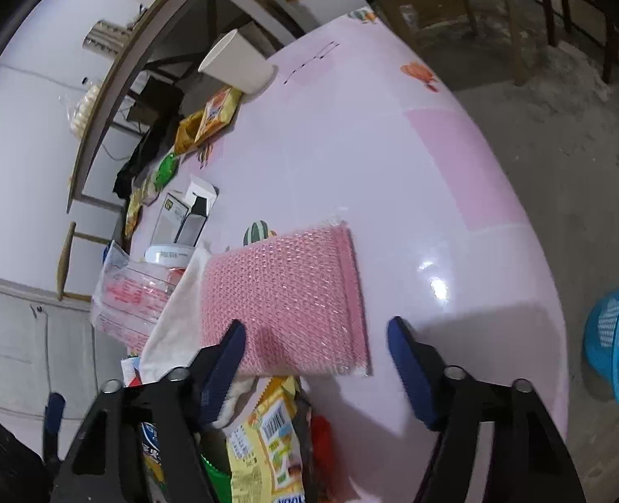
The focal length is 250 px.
### how far is the point at <467, 429> from the point at <470, 197> in real life
Somewhere around 132 millimetres.

### i need the depth for the point at <470, 197>
Its depth is about 132 millimetres.

### What's the z-distance of the point at <216, 157> from the camera?
Around 322 millimetres.

### Distance of the point at <514, 356> from the lens?
About 95 millimetres from the camera.

### Estimate how far from the lens the point at <467, 429> is.
Looks like 46 millimetres.

### Need depth of the point at <371, 296> from the camera.
Looks like 157 millimetres.

